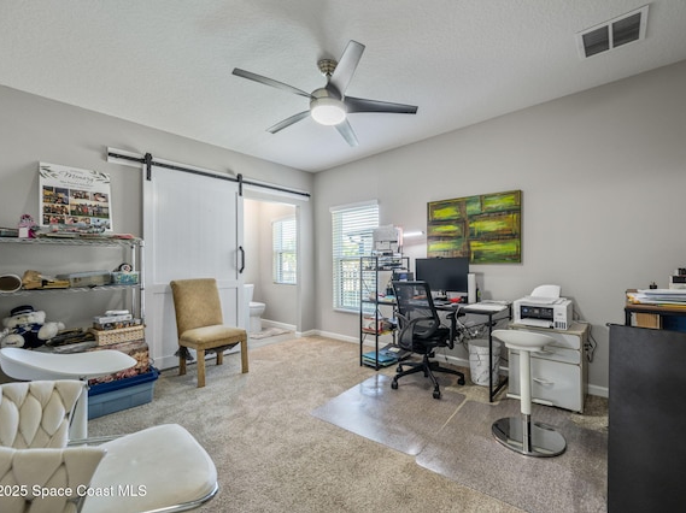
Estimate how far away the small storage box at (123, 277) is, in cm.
293.0
